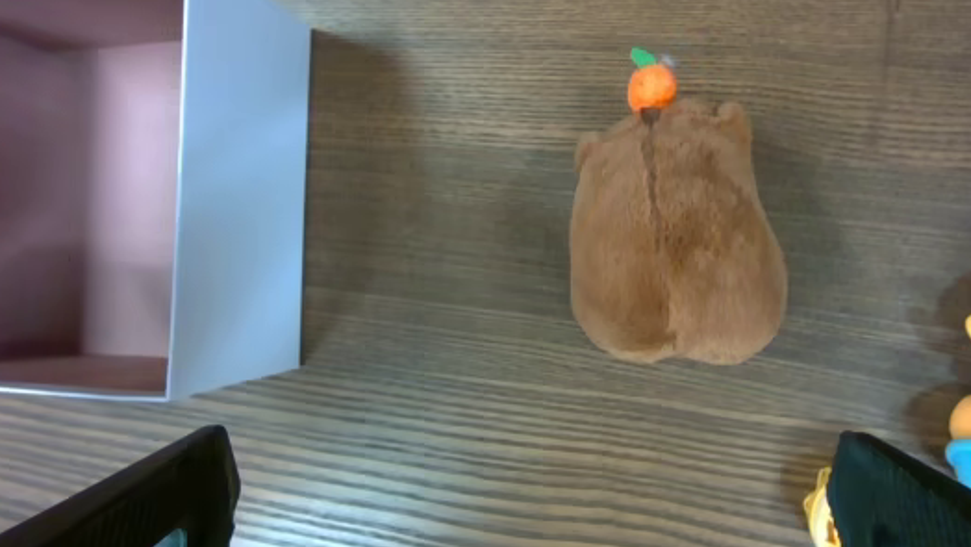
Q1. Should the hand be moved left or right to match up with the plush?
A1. Right.

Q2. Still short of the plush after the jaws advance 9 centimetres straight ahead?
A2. Yes.

